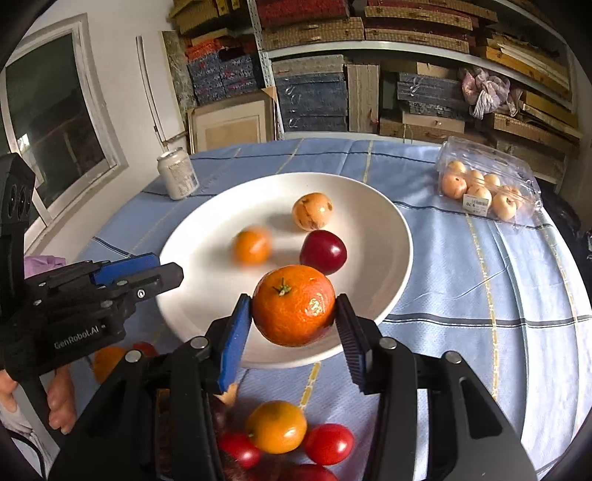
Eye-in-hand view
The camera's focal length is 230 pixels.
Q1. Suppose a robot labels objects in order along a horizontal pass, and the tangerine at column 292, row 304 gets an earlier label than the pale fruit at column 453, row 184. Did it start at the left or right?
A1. left

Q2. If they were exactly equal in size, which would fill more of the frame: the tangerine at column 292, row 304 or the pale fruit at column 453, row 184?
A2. the tangerine

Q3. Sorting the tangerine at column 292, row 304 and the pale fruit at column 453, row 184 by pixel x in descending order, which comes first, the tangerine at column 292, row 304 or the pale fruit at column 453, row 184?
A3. the pale fruit

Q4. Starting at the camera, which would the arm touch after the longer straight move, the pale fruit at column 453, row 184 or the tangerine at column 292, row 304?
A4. the pale fruit

